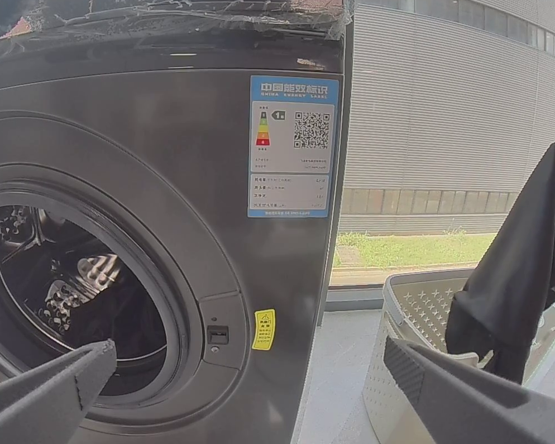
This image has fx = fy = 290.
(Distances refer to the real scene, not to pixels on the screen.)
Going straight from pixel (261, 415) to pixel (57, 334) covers 13.9 in.
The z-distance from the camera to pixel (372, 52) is 30.0 in.
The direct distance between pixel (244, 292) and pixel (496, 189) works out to 46.3 in.
